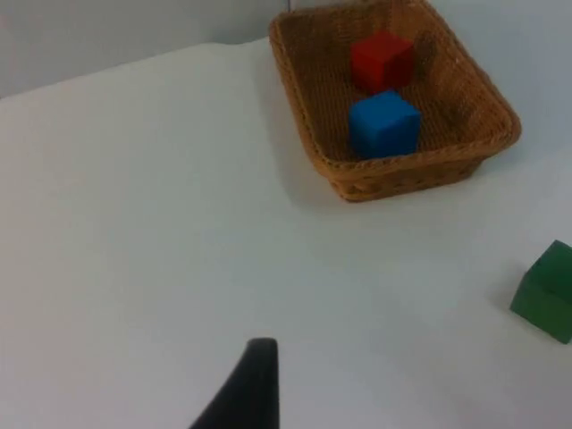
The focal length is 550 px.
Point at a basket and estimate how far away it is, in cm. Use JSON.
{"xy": [401, 170], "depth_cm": 47.8}
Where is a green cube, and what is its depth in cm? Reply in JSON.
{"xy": [548, 291], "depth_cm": 40.3}
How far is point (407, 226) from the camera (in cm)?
51.0
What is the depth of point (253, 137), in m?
0.608
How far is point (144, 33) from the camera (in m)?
0.698
